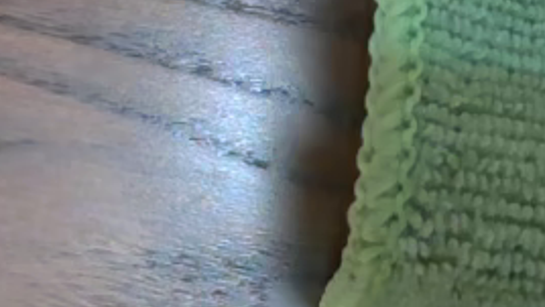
[INFO] point (62, 43)/point (541, 3) farther from lens: Point (62, 43).
[INFO] camera range to point (226, 88): 84 millimetres.
[INFO] point (76, 253) distance to camera: 99 millimetres.
[INFO] point (419, 51) camera range: 72 millimetres.
[INFO] point (354, 234) depth value: 82 millimetres.
[INFO] range to point (470, 230): 76 millimetres.
